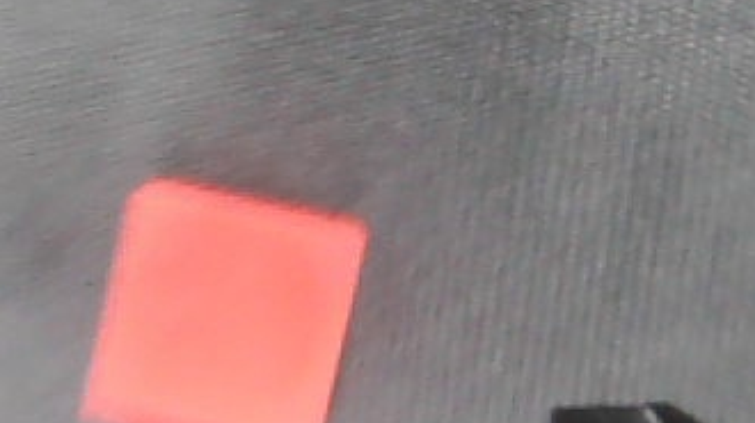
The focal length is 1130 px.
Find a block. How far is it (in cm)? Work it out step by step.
Location: (223, 325)
Endpoints: (106, 298), (342, 351)
Span in pixels = √((342 − 106)² + (351 − 298)²) = 242 px
Physical span ≈ 3.5 cm
Depth = focal length × physical span / span in pixels = 1130 × 3.5 / 242 = 16.3 cm
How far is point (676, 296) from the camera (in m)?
0.183
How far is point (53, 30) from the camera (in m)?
0.189
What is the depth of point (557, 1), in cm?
18.3
